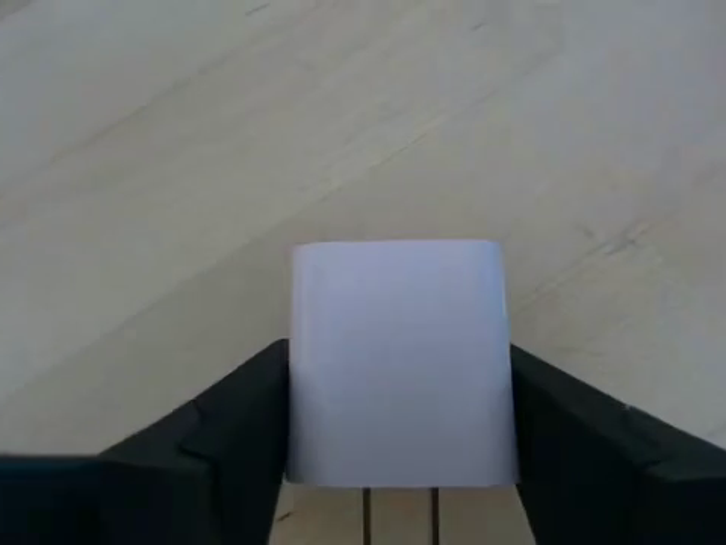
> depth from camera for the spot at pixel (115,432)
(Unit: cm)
10.9cm.
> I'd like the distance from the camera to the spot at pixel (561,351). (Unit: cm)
11.1cm.
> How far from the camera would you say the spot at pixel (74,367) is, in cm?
11.2cm.
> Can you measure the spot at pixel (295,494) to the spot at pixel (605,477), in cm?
6.6cm.
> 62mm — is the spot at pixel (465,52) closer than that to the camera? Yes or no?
No.
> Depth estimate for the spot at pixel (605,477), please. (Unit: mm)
65mm.
